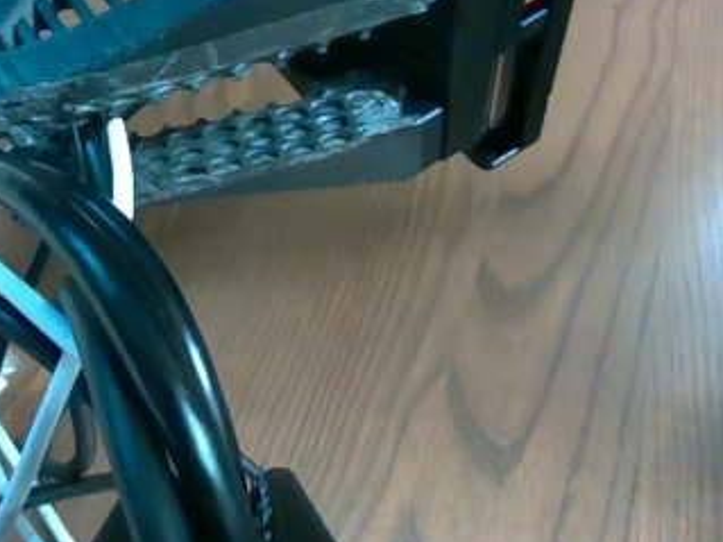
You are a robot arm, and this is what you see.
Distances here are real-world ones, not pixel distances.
how far away is point (422, 26) from point (628, 359)
Tell me briefly.
Answer:
Roughly 0.344 m in a straight line.
Given 0.2 m, is point (422, 26) nearer the camera than that? Write 1 for yes and 0 for no.
Answer:
1
Give the depth of point (232, 123) relative to the camera. Tell me briefly.
Answer:
Estimated at 0.127 m.
What is the true 3D distance from point (128, 23) to point (232, 123)? Answer in a sentence.
Answer:
The distance is about 0.033 m.
How far does the camera sit from point (205, 513)? Tell me briefly.
Answer:
Roughly 0.069 m from the viewpoint.
